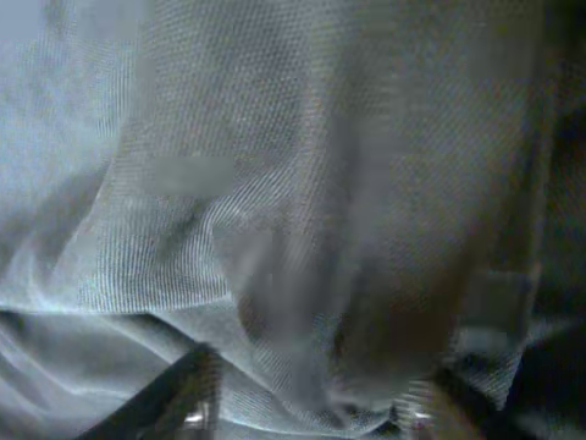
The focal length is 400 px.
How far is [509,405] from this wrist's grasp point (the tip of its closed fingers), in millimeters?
53

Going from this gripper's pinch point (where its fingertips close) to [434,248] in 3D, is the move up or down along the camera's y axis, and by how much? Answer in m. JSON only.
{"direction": "up", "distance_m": 0.029}

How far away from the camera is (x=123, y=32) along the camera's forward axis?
3.92 inches

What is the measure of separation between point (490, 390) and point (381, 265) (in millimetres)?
41

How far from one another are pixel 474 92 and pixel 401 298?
0.142 ft

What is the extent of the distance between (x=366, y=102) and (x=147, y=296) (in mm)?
74

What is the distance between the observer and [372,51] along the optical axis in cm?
6.7

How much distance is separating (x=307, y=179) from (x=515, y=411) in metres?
0.080

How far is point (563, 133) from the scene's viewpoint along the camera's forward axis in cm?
7.2

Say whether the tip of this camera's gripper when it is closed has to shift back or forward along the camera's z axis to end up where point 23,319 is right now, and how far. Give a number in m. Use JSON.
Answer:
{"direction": "forward", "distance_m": 0.101}

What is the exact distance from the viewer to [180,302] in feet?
0.348

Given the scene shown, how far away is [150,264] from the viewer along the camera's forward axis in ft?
0.327

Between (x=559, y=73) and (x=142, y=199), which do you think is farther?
(x=142, y=199)

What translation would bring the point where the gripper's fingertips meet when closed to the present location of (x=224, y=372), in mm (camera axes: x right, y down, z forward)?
(-24, 11, 23)

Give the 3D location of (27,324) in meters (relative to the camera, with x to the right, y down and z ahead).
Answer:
(-0.127, 0.050, 0.194)

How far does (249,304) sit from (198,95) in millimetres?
48

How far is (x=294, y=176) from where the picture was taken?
0.081 metres

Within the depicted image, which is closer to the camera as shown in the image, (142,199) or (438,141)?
(438,141)

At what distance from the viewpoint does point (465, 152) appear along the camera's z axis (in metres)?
0.072

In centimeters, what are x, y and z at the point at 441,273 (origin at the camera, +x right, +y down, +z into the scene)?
(3.1, 1.1, 8.1)

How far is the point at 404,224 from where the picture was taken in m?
0.079

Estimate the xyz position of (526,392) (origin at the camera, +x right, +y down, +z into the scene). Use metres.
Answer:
(0.058, 0.042, 0.095)

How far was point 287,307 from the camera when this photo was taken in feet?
0.295
